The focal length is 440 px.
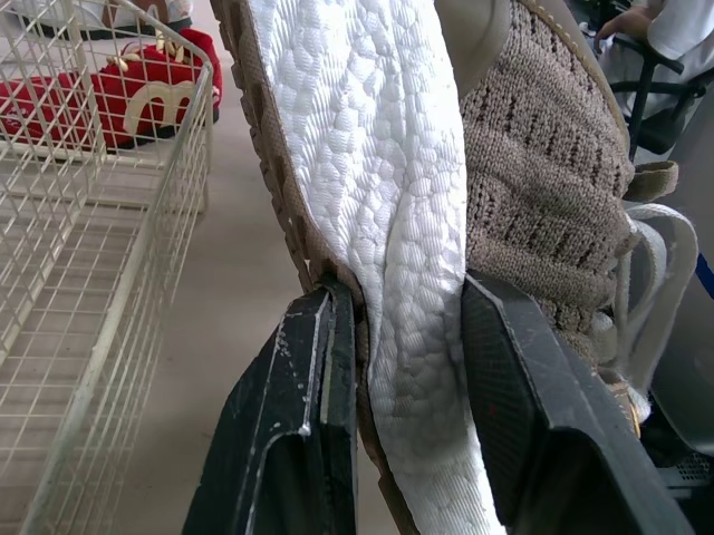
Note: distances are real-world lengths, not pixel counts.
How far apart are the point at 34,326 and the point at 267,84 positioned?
0.210 metres

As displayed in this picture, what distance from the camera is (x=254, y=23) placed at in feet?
0.290

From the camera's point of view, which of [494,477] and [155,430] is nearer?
[494,477]

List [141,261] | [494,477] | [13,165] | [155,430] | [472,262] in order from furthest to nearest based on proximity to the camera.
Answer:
[13,165]
[155,430]
[141,261]
[472,262]
[494,477]

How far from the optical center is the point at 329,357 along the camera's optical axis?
68mm

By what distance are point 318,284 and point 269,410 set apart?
3.5cm

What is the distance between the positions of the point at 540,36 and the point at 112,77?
1.002 ft

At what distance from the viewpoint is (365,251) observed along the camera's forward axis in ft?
0.283

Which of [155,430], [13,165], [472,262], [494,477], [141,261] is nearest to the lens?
[494,477]

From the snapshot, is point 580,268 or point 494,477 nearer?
point 494,477

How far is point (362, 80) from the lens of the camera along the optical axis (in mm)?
91

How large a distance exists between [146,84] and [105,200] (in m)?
0.091

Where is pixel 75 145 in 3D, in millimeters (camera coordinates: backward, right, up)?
(-288, -192, 77)

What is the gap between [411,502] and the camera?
88 millimetres

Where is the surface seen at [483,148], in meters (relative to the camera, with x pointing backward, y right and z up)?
(-0.103, 0.028, 0.027)

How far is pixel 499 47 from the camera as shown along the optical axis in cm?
10.3

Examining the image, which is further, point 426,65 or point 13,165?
point 13,165

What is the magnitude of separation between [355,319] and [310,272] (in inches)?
0.66

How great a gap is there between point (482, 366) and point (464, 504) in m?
0.033

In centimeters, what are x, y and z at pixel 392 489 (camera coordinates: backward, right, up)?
(-9.0, 0.6, -4.7)

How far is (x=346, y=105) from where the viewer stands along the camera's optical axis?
0.091 meters

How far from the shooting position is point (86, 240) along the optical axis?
0.857ft

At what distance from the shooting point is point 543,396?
0.057 meters
